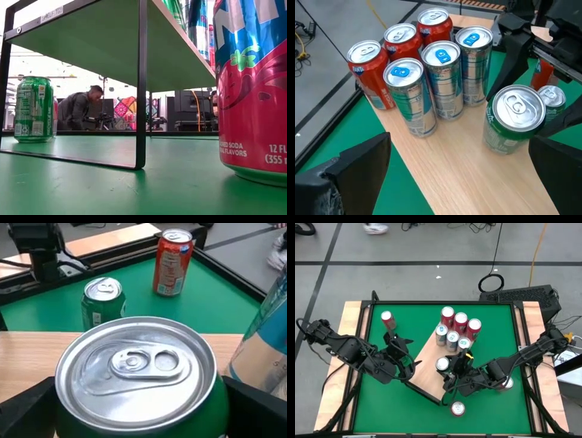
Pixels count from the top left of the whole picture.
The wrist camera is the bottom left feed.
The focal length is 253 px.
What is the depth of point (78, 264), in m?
0.57
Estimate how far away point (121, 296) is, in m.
0.36
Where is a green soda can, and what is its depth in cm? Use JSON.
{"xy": [139, 396], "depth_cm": 8.1}
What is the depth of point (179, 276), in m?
0.50
